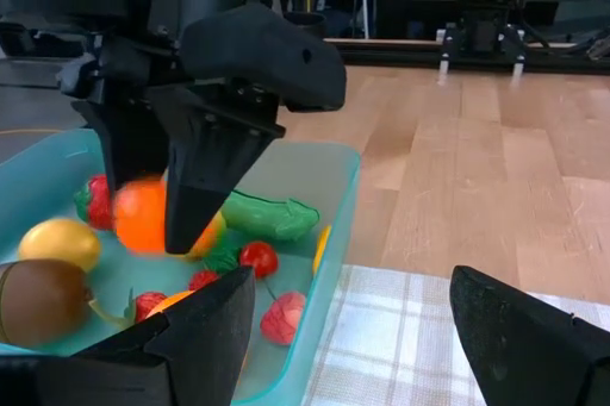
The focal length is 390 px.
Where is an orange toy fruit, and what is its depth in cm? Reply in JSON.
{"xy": [141, 197], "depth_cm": 19.6}
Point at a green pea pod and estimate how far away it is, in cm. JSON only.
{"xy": [281, 220], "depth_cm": 27.5}
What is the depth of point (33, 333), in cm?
20.3
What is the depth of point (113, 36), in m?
0.190
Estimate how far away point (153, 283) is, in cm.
26.4
